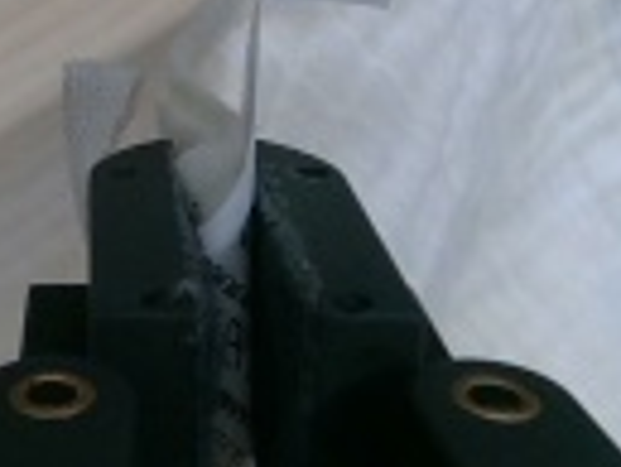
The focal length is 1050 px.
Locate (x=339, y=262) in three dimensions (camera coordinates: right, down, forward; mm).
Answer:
(2, 2, 86)

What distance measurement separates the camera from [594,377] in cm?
20.6

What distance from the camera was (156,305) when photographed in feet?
0.267

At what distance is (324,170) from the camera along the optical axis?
10.5cm

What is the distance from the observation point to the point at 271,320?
0.291ft

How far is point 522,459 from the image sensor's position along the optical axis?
2.72 inches

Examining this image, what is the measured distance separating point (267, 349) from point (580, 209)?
0.136 meters

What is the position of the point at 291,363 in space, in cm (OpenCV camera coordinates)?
(-0.2, 1.0, 8.3)

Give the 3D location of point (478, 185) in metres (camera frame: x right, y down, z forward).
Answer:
(0.029, -0.009, 0.194)

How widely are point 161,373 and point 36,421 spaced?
0.014 metres

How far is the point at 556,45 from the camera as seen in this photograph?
0.682ft

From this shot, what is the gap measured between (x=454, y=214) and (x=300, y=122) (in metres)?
0.036

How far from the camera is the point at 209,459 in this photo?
8.8 cm

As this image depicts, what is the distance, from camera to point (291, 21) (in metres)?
0.168

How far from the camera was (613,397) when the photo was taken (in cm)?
20.7
